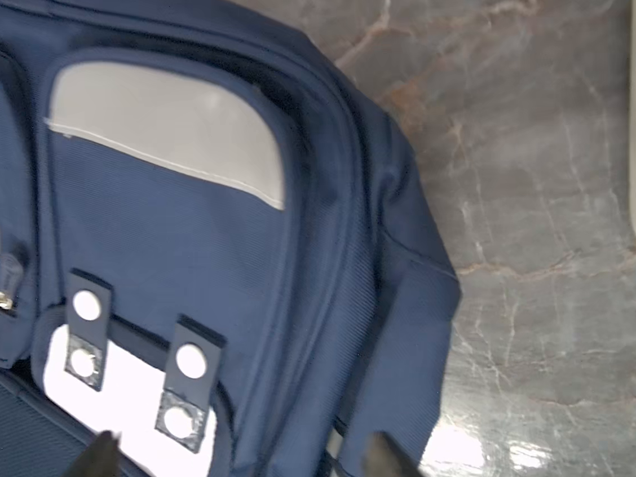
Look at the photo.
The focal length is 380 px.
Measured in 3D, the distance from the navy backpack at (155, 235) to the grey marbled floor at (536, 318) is 15.2 cm.
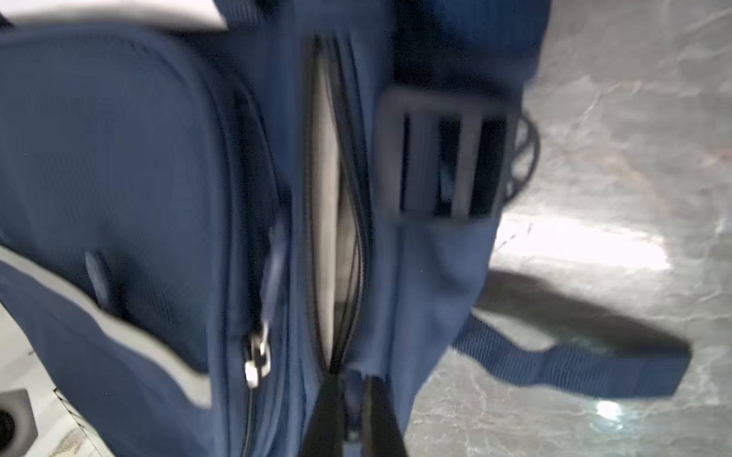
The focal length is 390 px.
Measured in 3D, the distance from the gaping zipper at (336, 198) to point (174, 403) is 11.2 cm.
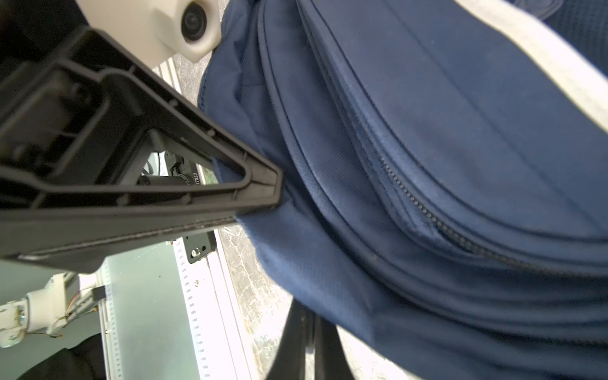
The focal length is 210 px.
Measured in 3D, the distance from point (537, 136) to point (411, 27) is 5.9 cm.
